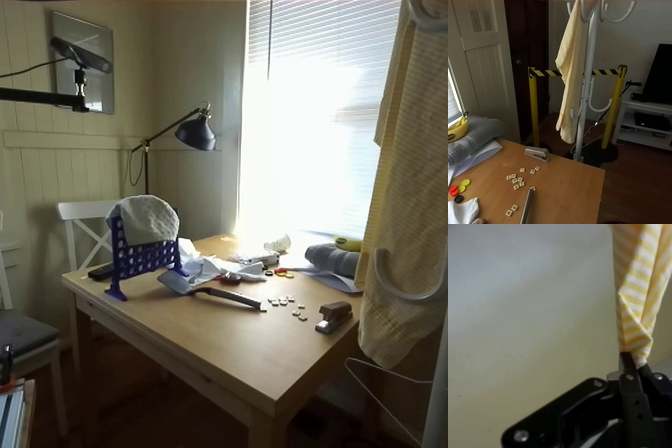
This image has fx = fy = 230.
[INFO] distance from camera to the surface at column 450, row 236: 1.39 m.
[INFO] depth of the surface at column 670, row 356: 1.76 m.
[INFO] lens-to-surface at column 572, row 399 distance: 0.11 m.
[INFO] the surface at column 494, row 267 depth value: 1.48 m.
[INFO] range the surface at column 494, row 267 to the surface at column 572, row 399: 1.50 m.
